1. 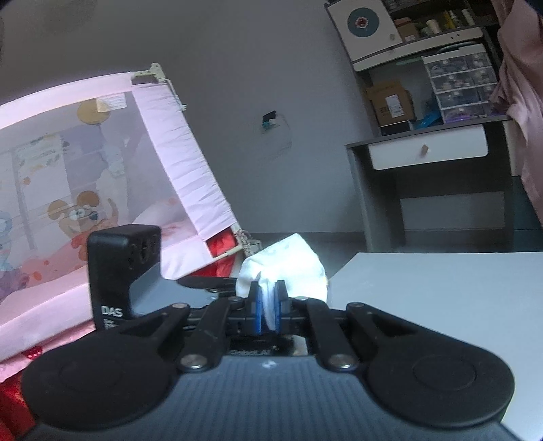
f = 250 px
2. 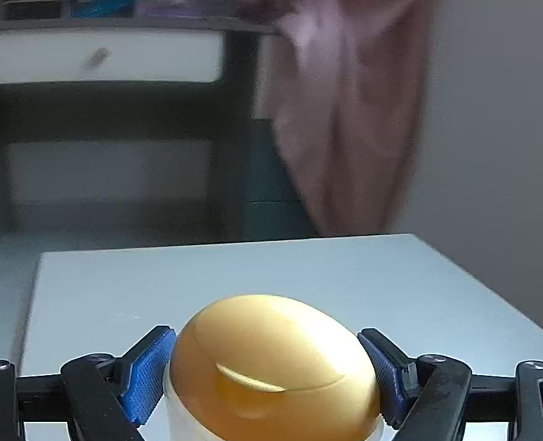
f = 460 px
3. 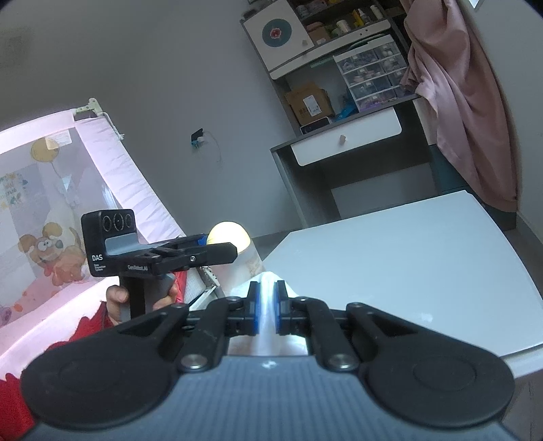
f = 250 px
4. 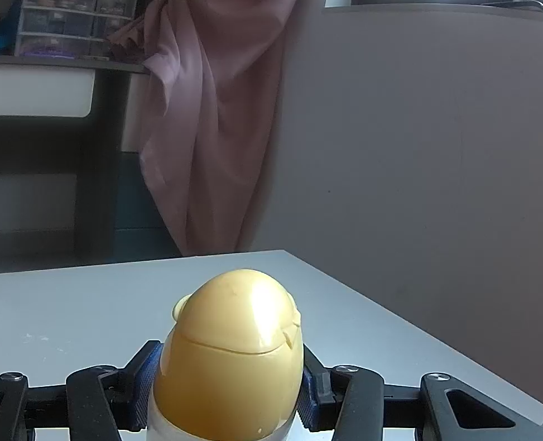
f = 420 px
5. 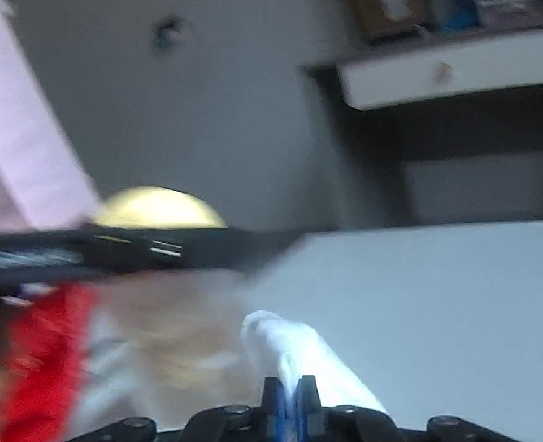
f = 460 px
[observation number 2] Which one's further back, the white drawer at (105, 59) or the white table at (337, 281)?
The white drawer.

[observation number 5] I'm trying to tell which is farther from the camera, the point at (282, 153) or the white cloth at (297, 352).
The point at (282, 153).

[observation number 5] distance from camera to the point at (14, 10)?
101.6 in.

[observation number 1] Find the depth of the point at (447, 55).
30.6 in.

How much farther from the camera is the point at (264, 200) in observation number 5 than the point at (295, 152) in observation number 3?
34.0 in.

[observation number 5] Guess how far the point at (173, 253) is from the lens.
6.7 in.

